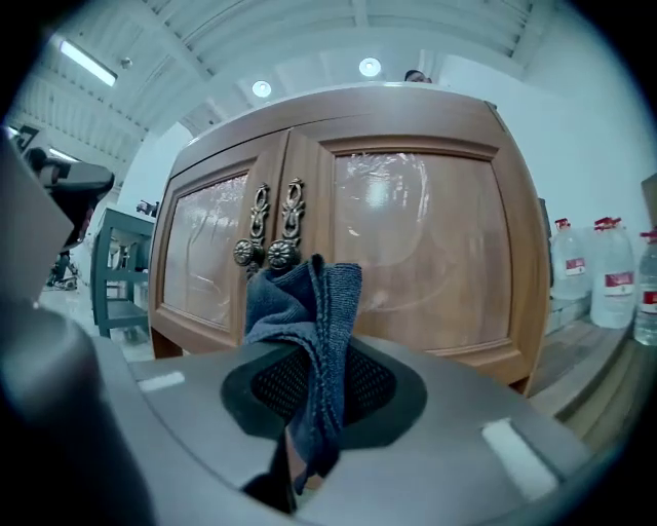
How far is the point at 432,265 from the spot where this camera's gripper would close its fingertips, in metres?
0.104

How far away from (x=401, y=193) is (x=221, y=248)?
0.202 meters

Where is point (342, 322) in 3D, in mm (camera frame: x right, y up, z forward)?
(8, -37, 84)

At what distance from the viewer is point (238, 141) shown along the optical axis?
172mm

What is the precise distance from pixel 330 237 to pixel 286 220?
4.4 centimetres

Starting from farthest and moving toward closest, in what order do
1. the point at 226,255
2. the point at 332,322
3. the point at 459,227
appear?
the point at 226,255 → the point at 459,227 → the point at 332,322

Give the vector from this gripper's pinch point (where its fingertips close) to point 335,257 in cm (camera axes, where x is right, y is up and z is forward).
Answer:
(1.2, 5.3, 3.2)

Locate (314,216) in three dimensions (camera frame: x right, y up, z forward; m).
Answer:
(-0.013, 0.037, 0.137)

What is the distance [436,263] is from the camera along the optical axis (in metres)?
0.115

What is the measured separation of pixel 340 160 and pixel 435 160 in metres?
0.095

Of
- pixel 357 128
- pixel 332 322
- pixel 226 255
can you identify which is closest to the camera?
pixel 332 322

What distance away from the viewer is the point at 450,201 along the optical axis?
11.3 centimetres

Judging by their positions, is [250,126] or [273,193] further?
[250,126]

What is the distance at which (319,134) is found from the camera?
143 millimetres

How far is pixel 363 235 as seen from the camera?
128 millimetres

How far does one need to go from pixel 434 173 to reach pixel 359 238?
9.7cm

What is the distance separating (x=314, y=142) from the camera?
143 mm

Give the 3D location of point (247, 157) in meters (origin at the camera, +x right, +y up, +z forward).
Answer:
(-0.102, 0.126, 0.162)

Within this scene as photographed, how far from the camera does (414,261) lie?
11.7 cm

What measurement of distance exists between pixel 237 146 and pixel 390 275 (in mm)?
251

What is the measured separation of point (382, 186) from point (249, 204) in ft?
0.435

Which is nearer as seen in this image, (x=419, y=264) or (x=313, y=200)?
(x=419, y=264)

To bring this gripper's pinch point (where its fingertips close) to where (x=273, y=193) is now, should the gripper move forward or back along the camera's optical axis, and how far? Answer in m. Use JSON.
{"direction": "forward", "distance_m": 0.035}

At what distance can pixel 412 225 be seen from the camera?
11.9 centimetres

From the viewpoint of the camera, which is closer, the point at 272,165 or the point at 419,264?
the point at 419,264

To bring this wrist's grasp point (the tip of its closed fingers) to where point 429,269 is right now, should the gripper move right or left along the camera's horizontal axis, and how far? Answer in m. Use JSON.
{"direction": "right", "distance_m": 0.090}

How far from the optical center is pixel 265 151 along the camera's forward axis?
0.513 ft
